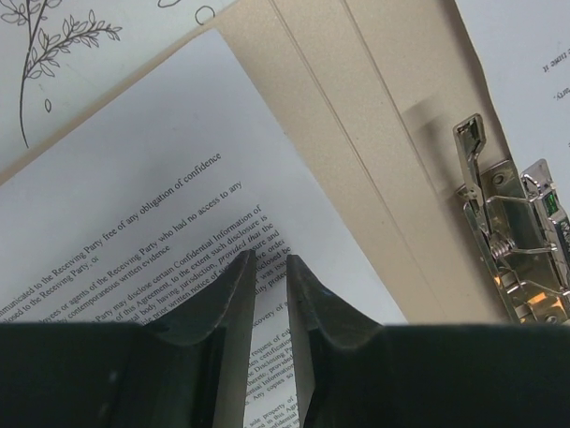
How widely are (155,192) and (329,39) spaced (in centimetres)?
8.5

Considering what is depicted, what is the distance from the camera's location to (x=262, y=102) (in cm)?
13.4

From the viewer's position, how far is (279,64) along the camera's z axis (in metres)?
0.131

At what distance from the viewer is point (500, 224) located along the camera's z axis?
0.507 feet

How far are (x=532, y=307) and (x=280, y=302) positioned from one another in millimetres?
119

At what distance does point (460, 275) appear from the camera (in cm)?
17.2

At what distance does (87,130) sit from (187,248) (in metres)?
0.057

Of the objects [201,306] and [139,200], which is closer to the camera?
[201,306]

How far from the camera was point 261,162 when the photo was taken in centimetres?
14.1

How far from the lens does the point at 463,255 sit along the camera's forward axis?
0.168 metres

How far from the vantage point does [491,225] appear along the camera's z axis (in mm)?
157

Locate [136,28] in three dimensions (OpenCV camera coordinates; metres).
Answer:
(-0.050, -0.062, 0.120)

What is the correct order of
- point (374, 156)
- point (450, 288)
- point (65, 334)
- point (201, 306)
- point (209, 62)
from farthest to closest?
point (450, 288)
point (374, 156)
point (209, 62)
point (201, 306)
point (65, 334)

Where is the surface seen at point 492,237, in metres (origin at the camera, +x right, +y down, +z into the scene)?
(0.089, 0.010, 0.159)

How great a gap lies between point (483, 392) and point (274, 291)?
13.3cm

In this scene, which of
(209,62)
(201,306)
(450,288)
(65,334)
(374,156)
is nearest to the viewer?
(65,334)

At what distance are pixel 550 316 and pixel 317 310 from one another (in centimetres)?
15.1

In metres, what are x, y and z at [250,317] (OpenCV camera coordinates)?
(-0.013, 0.038, 0.134)

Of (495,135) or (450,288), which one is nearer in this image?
(495,135)

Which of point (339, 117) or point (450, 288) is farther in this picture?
point (450, 288)

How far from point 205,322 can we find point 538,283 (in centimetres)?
15.4

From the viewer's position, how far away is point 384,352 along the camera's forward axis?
3.2 cm

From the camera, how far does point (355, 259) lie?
0.160 meters
